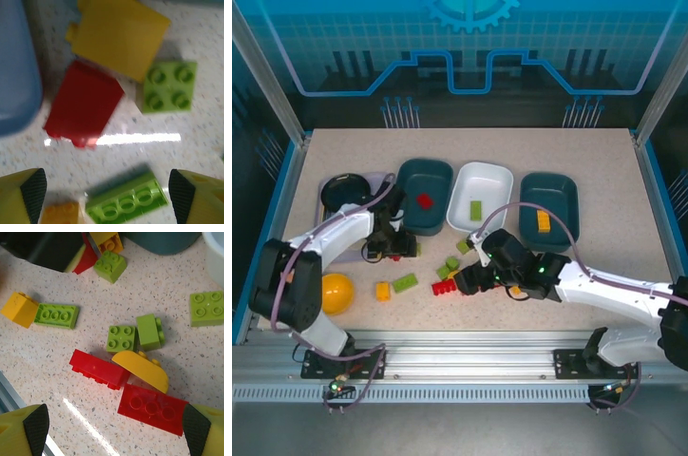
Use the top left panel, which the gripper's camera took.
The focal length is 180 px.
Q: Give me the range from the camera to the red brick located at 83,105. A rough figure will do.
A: about 4 inches
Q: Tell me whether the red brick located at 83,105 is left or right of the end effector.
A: left
